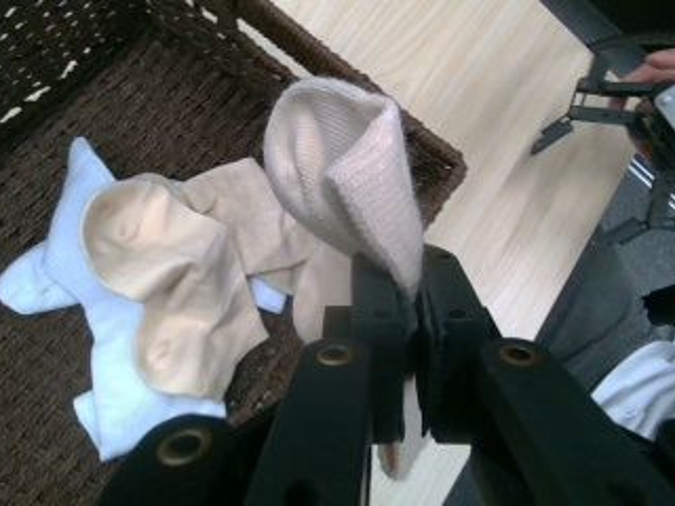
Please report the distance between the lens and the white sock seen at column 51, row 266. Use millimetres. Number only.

296

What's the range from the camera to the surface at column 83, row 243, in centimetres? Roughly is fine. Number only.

26

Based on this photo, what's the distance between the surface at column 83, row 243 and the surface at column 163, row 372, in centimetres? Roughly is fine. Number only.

10

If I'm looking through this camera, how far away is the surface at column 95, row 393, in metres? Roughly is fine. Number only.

0.30

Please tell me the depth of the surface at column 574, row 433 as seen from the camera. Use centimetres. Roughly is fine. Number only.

5

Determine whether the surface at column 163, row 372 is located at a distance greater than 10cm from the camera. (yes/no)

Yes.

